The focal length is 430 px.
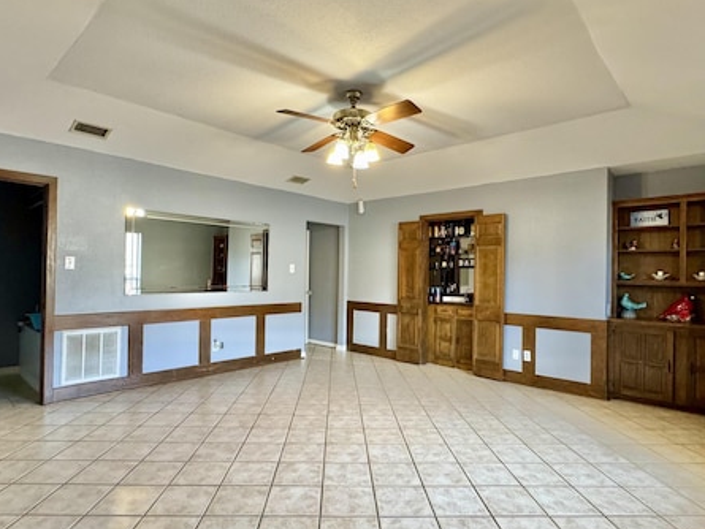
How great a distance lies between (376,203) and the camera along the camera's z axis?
6851 millimetres

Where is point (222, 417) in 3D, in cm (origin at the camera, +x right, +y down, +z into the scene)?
(-115, 136, 374)

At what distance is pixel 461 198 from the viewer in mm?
5840

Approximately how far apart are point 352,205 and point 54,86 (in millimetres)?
4523

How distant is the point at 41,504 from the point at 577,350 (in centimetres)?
489

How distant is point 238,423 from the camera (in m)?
3.59

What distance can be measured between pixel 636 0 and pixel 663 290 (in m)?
3.65

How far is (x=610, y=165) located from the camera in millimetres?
4549

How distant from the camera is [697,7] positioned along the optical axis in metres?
2.11

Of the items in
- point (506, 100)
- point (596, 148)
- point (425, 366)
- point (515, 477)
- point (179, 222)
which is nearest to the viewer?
point (515, 477)

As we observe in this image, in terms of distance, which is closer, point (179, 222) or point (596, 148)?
point (596, 148)

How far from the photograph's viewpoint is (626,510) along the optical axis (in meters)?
2.33

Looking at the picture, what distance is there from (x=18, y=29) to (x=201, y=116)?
155 cm

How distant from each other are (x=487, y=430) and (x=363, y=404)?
48.0 inches

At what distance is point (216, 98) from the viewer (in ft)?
11.7

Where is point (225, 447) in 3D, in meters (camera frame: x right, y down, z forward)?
(-0.93, 1.34, 3.08)

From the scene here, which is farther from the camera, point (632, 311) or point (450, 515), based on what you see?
point (632, 311)

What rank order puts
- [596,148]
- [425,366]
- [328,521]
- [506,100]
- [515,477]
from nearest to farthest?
[328,521] → [515,477] → [506,100] → [596,148] → [425,366]

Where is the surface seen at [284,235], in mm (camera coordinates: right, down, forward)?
(-994, -419, 6205)

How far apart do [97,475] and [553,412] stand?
380 cm

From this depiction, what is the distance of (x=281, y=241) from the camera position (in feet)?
20.2

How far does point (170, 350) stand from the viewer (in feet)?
16.1
